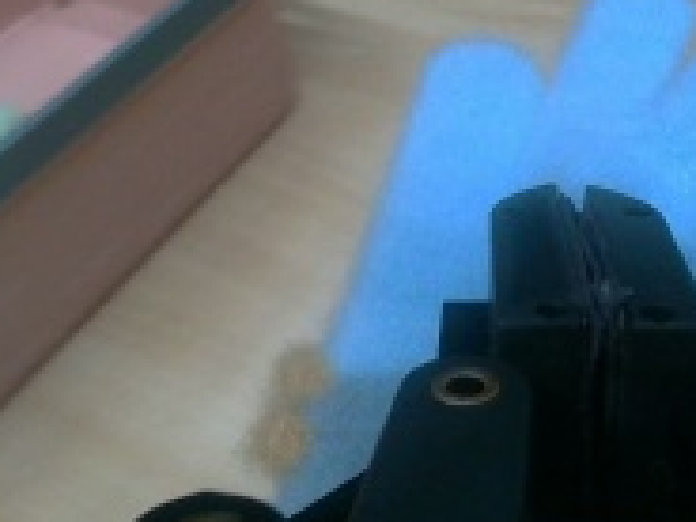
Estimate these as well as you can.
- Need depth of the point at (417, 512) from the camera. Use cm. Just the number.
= 5.8
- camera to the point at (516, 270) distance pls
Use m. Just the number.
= 0.085
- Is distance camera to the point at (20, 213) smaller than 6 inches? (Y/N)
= N
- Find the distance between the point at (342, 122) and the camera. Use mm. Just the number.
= 371
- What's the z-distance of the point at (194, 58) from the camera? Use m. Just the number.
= 0.311
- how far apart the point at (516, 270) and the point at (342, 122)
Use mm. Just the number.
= 294
